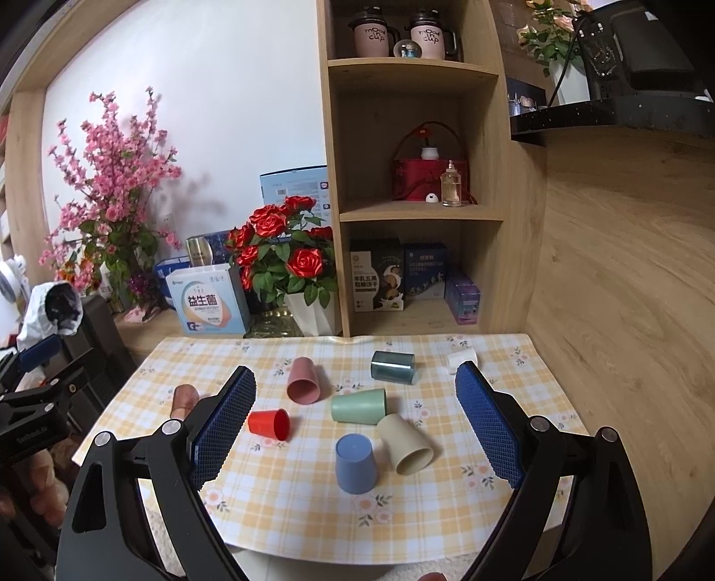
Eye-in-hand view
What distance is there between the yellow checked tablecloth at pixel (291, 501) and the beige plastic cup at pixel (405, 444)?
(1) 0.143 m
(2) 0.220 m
2

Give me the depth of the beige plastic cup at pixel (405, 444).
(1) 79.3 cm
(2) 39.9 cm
2

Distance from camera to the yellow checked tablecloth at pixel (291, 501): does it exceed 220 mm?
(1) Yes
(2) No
1

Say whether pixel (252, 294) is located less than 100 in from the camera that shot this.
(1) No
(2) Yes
2

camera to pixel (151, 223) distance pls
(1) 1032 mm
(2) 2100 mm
1

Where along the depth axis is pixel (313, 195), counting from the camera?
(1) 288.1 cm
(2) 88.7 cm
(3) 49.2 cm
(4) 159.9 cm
2

